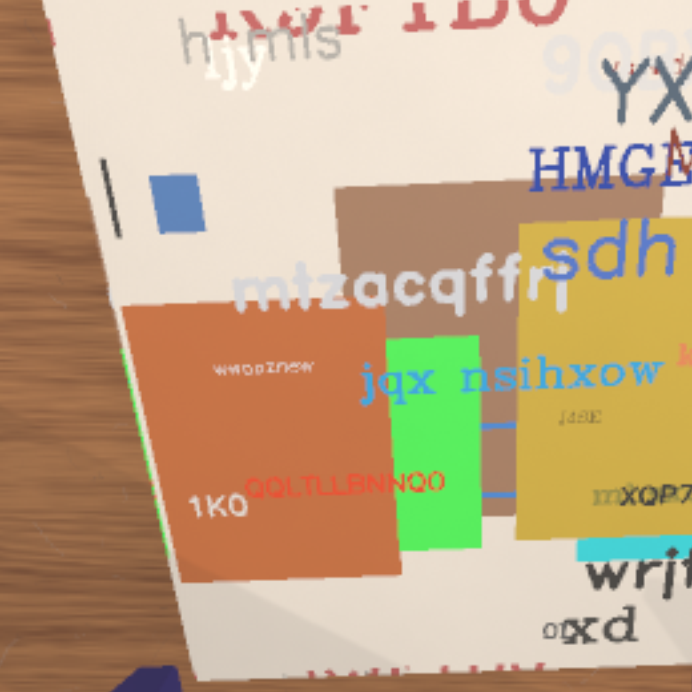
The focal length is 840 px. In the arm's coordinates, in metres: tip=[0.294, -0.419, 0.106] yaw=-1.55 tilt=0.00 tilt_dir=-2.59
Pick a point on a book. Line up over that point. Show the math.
Book: at (432, 275)
Where the gripper would land: (428, 347)
Offset right in the image ≈ 0.001 m
Offset up in the image ≈ 0.017 m
Image right, in the arm's axes = (cos(yaw), sin(yaw)) = (cos(-1.55), sin(-1.55)) = (0.021, -1.000)
Image up, in the arm's axes = (-sin(yaw), cos(yaw)) = (1.000, 0.021)
Move = offset right * image right + offset up * image up = 0.001 * (0.021, -1.000) + 0.017 * (1.000, 0.021) = (0.017, -0.001) m
Target = tip + move = (0.294, -0.419) + (0.017, -0.001) = (0.311, -0.420) m
Distance to move = sqrt(0.017^2 + (-0.001)^2) = 0.017 m
Lined up to begin with (within 0.02 m)? 0.017 < 0.02, so yes
